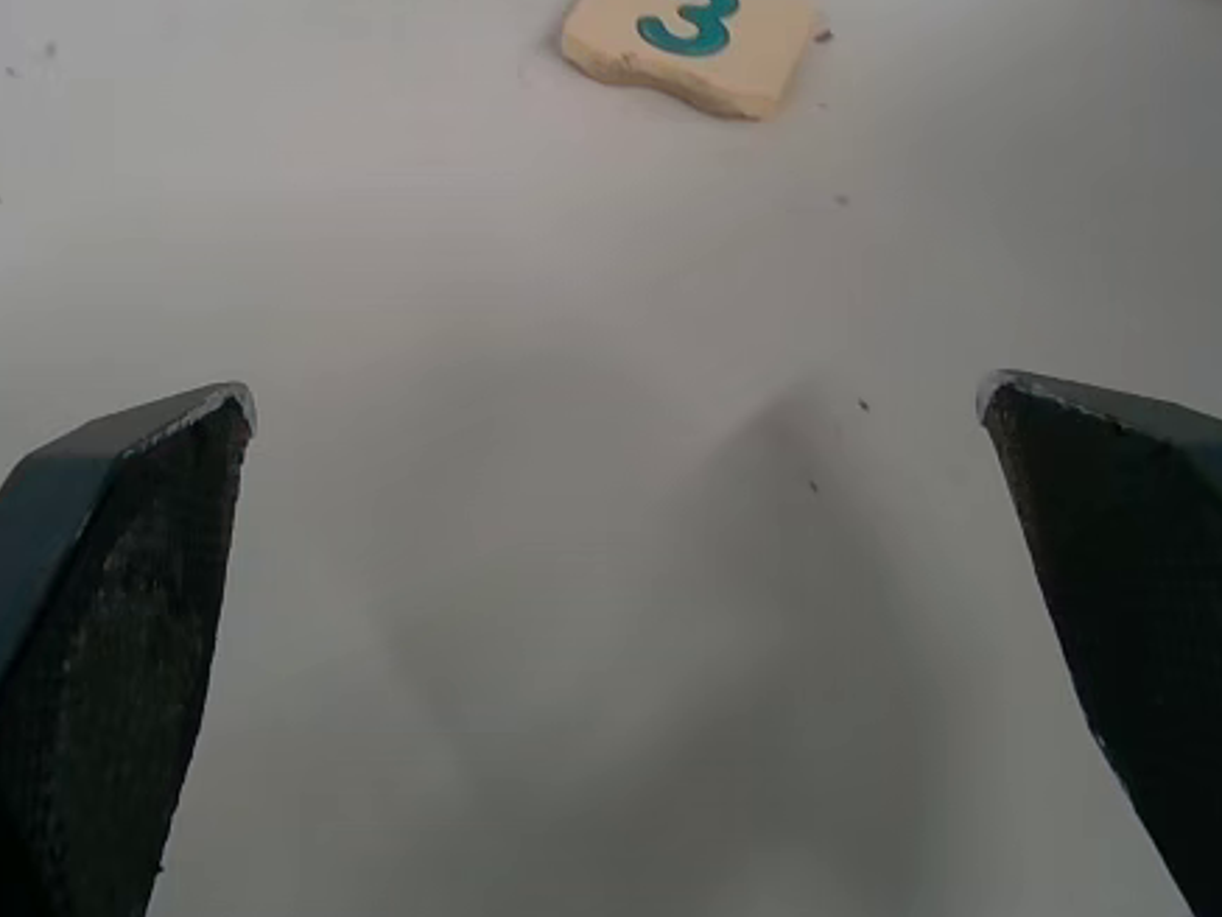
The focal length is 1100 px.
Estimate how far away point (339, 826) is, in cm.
9.7
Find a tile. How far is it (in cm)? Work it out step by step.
Pixel: (664, 23)
Endpoints: (580, 2), (797, 67)
Size in pixels = √((797 − 580)² + (67 − 2)²) = 227 px
Actual size ≈ 3.5 cm
Depth = focal length × actual size / size in pixels = 1100 × 3.5 / 227 = 17.0 cm
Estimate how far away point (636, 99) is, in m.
0.16
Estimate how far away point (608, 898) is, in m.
0.10
